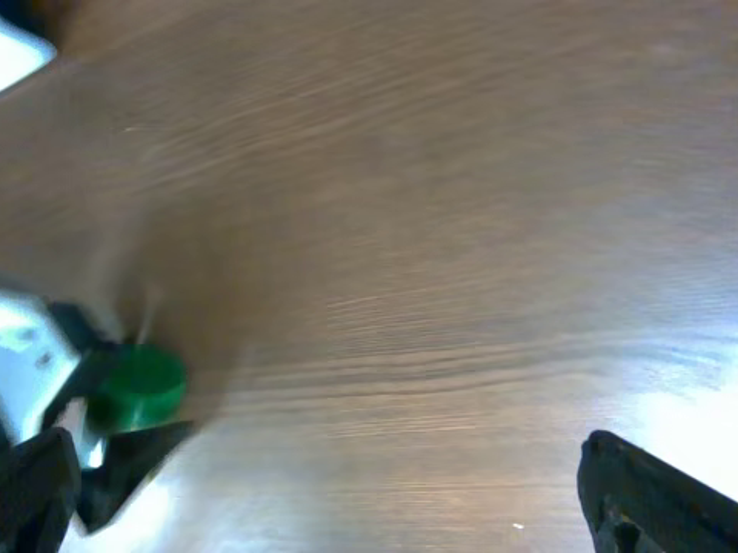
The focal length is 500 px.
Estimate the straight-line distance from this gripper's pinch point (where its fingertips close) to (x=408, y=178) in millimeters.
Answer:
227

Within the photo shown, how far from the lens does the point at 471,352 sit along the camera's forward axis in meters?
0.316

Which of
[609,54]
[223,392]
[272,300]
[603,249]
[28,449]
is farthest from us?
[223,392]

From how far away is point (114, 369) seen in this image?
0.324 meters

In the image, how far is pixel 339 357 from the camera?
1.105 ft

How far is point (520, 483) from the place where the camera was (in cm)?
32.9

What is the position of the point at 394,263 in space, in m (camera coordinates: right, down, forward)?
(0.015, -0.008, 0.313)

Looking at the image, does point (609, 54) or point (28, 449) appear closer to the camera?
point (28, 449)

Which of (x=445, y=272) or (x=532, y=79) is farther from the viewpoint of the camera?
(x=445, y=272)

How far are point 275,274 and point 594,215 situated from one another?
0.194 meters

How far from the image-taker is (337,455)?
1.165 ft

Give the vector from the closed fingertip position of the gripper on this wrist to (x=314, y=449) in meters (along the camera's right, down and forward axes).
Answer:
(-0.031, 0.090, 0.264)

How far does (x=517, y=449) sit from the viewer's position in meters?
0.324

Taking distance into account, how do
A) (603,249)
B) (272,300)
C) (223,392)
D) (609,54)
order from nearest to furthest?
(609,54) < (603,249) < (272,300) < (223,392)

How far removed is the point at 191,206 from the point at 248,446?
0.184m

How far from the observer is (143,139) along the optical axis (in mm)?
331

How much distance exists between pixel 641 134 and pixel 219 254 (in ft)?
0.854

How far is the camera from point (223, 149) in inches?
12.59

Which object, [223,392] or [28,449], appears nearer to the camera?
[28,449]

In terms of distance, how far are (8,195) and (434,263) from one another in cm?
33.6

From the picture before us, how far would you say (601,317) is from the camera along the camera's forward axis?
294 mm

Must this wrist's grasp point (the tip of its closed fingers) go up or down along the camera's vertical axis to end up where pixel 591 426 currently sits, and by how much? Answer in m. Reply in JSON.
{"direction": "down", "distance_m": 0.055}

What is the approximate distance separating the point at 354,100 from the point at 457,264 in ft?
0.378

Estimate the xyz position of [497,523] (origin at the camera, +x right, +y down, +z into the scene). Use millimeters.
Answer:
(84, 164, 339)

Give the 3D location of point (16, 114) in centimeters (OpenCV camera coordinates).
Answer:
(-26.6, -12.2, 35.0)

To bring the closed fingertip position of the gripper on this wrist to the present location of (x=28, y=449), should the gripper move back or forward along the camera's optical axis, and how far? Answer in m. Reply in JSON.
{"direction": "back", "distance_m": 0.017}

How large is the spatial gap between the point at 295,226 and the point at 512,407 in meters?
0.178
